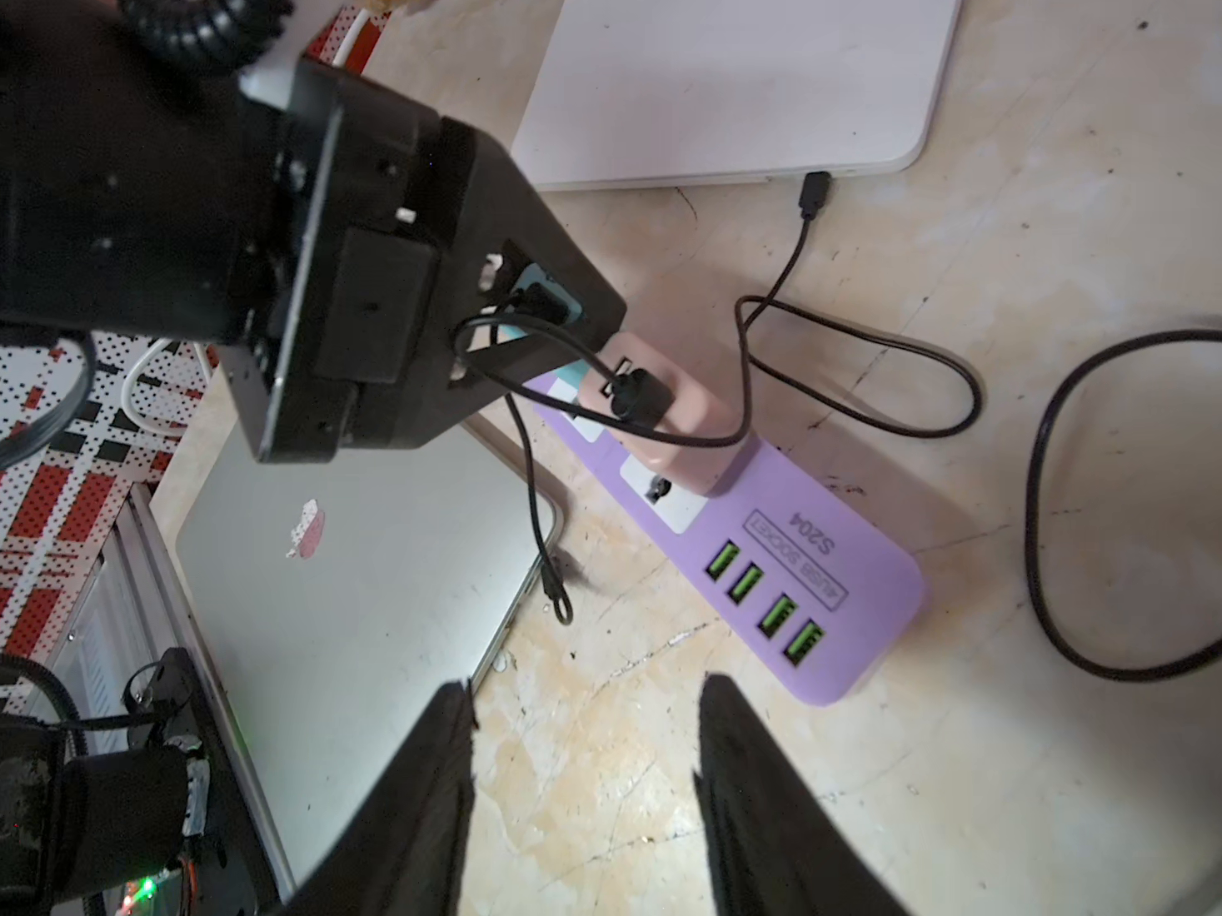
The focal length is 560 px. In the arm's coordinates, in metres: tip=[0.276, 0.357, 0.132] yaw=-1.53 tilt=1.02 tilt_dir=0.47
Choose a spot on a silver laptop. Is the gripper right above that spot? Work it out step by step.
Silver laptop: pixel (362, 593)
Going straight down, the gripper lands at: (778, 706)
Offset right in the image ≈ -0.208 m
Offset up in the image ≈ 0.046 m
Image right, in the arm's axes = (cos(yaw), sin(yaw)) = (cos(-1.53), sin(-1.53)) = (0.041, -0.999)
Image up, in the arm's axes = (-sin(yaw), cos(yaw)) = (0.999, 0.041)
Move = offset right · image right + offset up · image up = -0.208 · (0.041, -0.999) + 0.046 · (0.999, 0.041) = (0.037, 0.210) m
Target = tip + move = (0.276, 0.357) + (0.037, 0.210) = (0.313, 0.567) m
Length of the move = √(0.037² + 0.210²) = 0.213 m
Lined up (within 0.02 m)? 0.213 ≥ 0.02, so no
